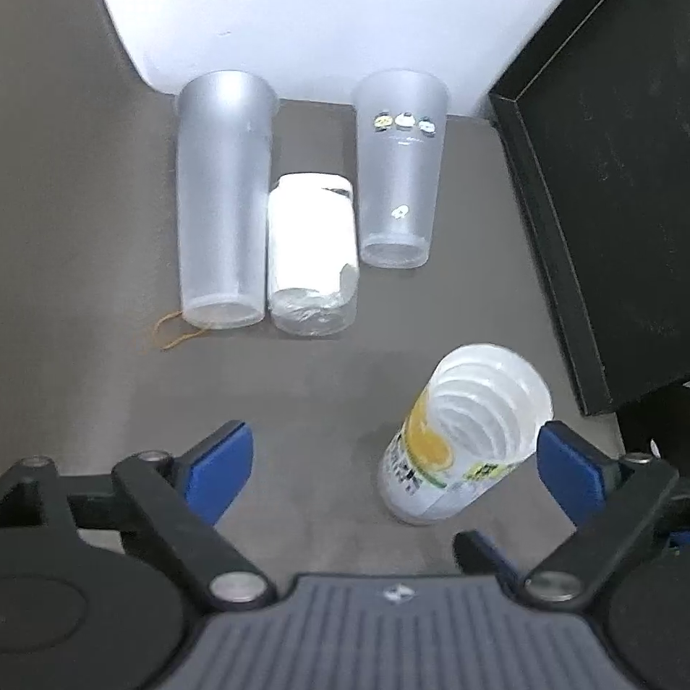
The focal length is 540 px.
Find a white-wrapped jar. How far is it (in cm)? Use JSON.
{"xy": [310, 252], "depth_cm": 34.5}
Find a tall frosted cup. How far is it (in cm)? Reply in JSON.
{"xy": [224, 202], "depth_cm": 34.5}
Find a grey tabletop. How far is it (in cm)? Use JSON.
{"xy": [4, 252], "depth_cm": 23.7}
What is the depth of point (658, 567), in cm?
6.0
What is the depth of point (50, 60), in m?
0.271
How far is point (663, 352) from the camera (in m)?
0.368
